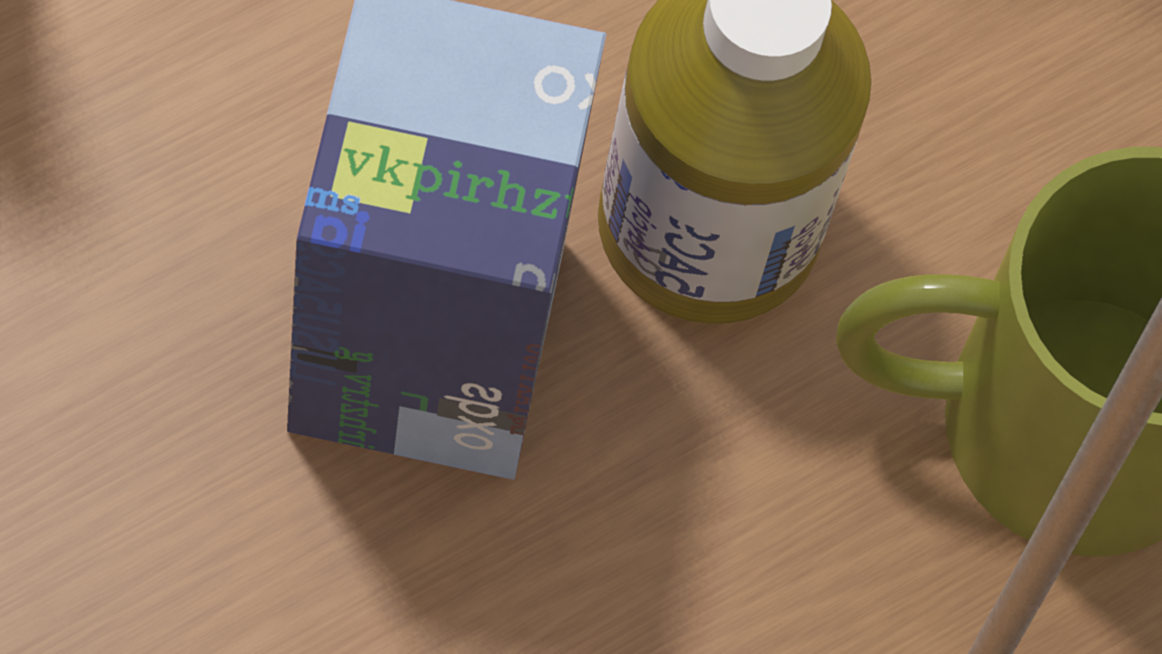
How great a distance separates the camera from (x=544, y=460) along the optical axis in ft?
3.410

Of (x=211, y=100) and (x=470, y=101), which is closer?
(x=470, y=101)

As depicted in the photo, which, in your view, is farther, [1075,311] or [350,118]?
[1075,311]

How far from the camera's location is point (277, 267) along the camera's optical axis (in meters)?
1.055

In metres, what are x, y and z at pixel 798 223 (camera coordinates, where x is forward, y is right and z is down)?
(1.012, 0.056, -0.027)

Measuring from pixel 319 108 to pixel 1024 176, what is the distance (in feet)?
0.646

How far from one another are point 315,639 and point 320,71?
0.166 metres

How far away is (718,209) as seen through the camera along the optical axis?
99.5 centimetres

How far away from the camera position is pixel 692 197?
994 mm

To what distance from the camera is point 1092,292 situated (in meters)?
1.063

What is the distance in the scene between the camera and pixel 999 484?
1.028 m

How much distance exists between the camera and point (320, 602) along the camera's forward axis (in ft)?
3.339

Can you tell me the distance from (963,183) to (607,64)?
10.4 centimetres

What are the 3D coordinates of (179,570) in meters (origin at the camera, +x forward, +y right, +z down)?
(1.018, -0.105, 0.064)

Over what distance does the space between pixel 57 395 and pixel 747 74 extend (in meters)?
0.210

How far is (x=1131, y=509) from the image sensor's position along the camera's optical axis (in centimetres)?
101.0
